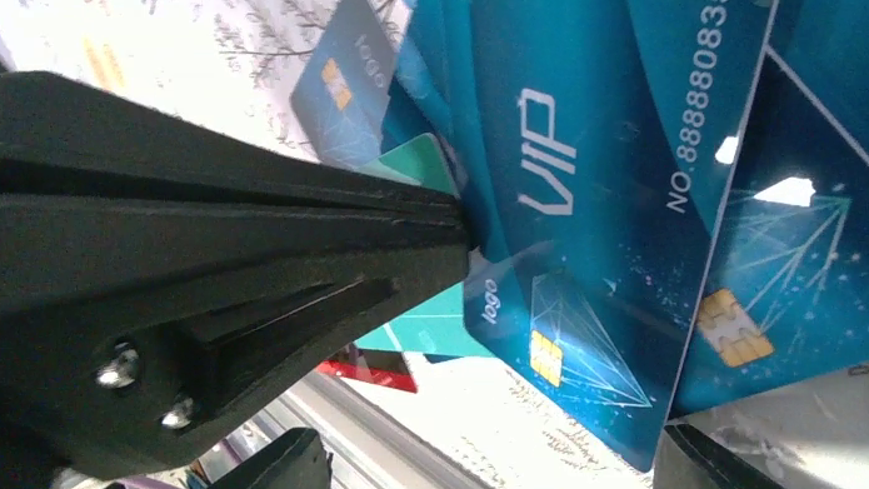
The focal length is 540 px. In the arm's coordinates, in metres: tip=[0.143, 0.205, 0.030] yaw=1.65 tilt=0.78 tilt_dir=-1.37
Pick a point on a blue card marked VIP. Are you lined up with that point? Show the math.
Blue card marked VIP: pixel (584, 279)
Spot straight below the gripper: (566, 396)
Error right in the picture ≈ 0.002 m
Error up in the picture ≈ 0.029 m
Picture right, in the arm's axes = (cos(yaw), sin(yaw)) = (cos(1.65), sin(1.65)) = (-0.079, 0.997)
Picture up, in the arm's axes = (-sin(yaw), cos(yaw)) = (-0.997, -0.079)
Move = error right · picture right + error up · picture up = 0.002 · (-0.079, 0.997) + 0.029 · (-0.997, -0.079) = (-0.029, 0.000) m
Goal = tip + move = (0.143, 0.205) + (-0.029, 0.000) = (0.114, 0.205) m
Distance to move = √((-0.029)² + 0.000²) = 0.029 m
Lined up (within 0.02 m)? 0.029 ≥ 0.02, so no
